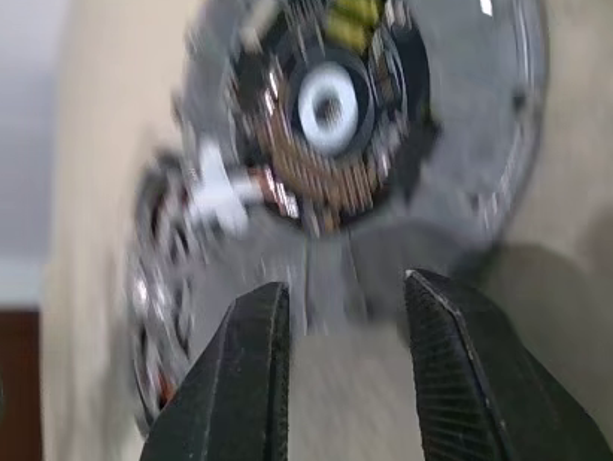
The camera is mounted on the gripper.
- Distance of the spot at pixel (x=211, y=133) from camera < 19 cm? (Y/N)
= Y.
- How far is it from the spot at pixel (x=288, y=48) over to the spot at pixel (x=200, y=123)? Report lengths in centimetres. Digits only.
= 3.7
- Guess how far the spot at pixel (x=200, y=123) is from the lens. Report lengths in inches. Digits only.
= 6.2
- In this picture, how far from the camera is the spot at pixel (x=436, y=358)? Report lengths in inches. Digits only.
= 3.2
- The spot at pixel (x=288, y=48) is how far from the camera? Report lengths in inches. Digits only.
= 5.2
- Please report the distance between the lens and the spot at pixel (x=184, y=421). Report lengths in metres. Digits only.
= 0.066
